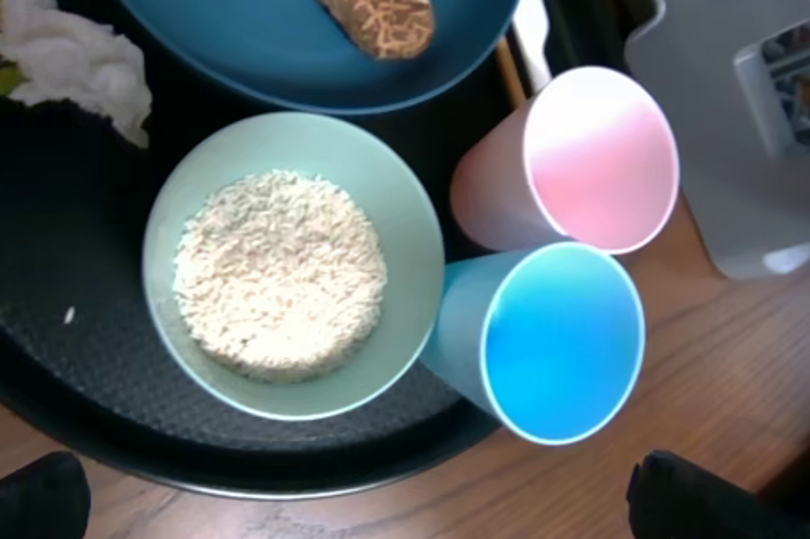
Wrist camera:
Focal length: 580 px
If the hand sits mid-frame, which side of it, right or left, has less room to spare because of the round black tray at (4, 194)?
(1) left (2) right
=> 1
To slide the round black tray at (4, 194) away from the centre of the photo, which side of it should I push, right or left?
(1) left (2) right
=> 2
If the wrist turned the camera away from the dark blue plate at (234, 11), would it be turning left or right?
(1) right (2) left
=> 1
